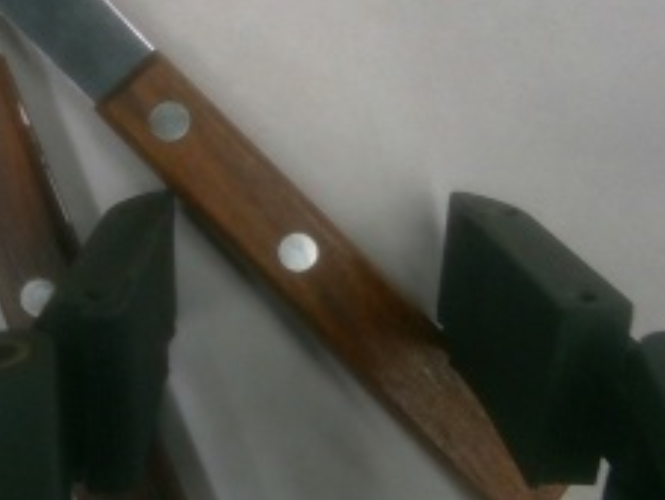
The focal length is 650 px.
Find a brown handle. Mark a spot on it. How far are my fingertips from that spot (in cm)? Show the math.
Where the fingertips would meet: at (301, 233), depth ~ 11.2 cm
Brown handle: at (243, 199), depth ~ 10.3 cm
Ahead = object depth - fingertip depth = 10.3 - 11.2 = -0.9 cm
Right of the fingertips ~ -1.0 cm
Down from the fingertips ~ -0.6 cm
Total distance = sqrt(ahead**2 + right**2 + down**2) = sqrt((-0.9)**2 + (-1.0)**2 + (-0.6)**2) = 1.5 cm
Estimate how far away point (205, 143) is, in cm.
10.2
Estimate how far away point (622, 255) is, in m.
0.115
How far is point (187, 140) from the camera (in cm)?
10.2
